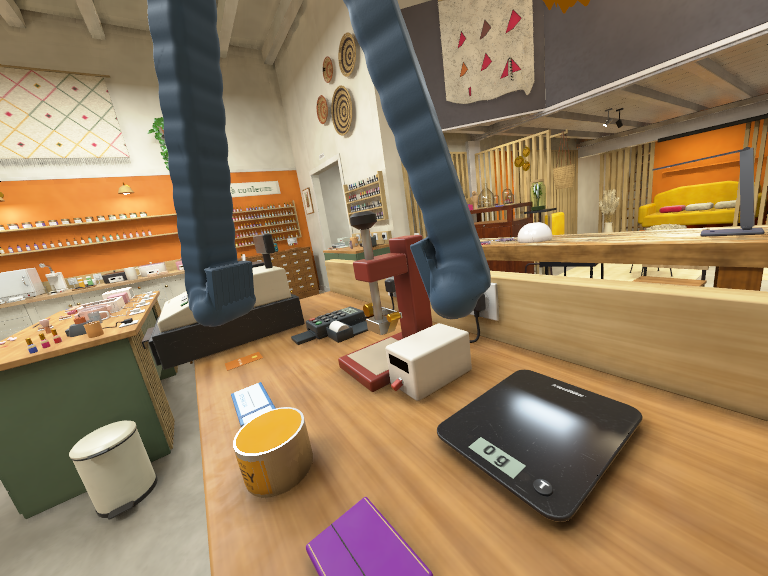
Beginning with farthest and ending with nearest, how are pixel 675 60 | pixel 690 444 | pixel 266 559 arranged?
pixel 675 60, pixel 690 444, pixel 266 559

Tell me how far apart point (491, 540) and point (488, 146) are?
4.69 metres

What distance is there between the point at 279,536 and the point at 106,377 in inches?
75.77

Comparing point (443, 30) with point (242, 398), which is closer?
point (242, 398)

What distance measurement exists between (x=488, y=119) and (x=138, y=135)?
472.8cm

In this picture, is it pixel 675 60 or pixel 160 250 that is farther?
pixel 160 250

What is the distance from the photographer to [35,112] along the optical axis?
3.56 meters

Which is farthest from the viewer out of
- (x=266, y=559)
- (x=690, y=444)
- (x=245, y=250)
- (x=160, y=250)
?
(x=245, y=250)

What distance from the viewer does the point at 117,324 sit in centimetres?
180.1

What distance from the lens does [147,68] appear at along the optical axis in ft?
13.44

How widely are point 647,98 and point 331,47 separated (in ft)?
11.81

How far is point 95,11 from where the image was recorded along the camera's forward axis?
134.16 inches

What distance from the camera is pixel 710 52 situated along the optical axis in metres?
2.15

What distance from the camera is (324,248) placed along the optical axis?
5176 mm

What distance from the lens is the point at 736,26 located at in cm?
201.3

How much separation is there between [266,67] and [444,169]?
20.869 feet

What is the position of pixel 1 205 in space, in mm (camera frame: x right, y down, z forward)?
(-4607, -994, 3505)

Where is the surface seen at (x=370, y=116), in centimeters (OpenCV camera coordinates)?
(-14.9, -189.6, 321.7)

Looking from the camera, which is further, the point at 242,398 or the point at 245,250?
the point at 245,250

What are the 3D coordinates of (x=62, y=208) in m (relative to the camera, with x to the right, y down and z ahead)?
(-4.185, -1.035, 3.788)

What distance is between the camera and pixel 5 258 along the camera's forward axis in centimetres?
356.9

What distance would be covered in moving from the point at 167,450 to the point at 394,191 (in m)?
2.99

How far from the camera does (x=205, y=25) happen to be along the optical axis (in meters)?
0.18
